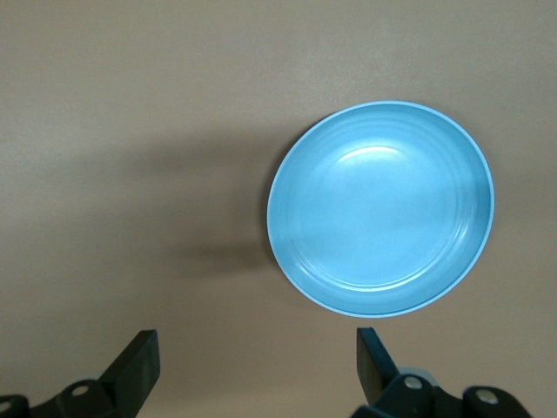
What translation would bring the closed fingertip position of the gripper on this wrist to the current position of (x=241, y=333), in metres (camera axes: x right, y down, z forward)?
(-0.030, 0.070, 0.189)

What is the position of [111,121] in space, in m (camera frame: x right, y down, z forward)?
(-0.150, -0.079, 0.298)

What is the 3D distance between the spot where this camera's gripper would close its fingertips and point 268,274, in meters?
0.171

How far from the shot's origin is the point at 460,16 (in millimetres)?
273

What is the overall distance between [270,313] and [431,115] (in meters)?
0.237

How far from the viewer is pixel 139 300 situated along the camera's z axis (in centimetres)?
34.3

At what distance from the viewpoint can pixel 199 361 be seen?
1.187ft

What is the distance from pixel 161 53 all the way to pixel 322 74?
138 mm

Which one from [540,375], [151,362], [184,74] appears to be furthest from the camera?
[540,375]

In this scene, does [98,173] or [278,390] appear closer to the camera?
[98,173]

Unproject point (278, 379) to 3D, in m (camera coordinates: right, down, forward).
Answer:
(-0.003, 0.184, 0.366)

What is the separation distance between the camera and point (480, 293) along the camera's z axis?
336mm

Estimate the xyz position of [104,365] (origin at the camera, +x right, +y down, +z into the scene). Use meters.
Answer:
(-0.192, 0.169, 0.364)

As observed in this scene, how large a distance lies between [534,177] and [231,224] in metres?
0.283

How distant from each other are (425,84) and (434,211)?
112mm

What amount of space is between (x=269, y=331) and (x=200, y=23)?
0.296 m

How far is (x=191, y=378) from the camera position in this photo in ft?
1.205

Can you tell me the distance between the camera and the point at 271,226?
298 millimetres

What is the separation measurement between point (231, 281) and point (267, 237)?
0.060 meters

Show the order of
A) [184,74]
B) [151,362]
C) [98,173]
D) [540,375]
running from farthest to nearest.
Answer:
[540,375], [98,173], [184,74], [151,362]

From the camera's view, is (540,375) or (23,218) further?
(540,375)

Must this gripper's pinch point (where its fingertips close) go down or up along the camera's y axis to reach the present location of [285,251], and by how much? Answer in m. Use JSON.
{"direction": "up", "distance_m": 0.022}

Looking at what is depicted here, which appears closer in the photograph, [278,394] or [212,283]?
[212,283]

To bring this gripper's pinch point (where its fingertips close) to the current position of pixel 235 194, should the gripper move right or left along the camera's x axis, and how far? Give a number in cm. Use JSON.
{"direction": "left", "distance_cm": 3.1}

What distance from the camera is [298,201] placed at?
12.12 inches

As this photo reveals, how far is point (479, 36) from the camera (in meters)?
0.277

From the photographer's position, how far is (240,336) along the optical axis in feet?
1.159
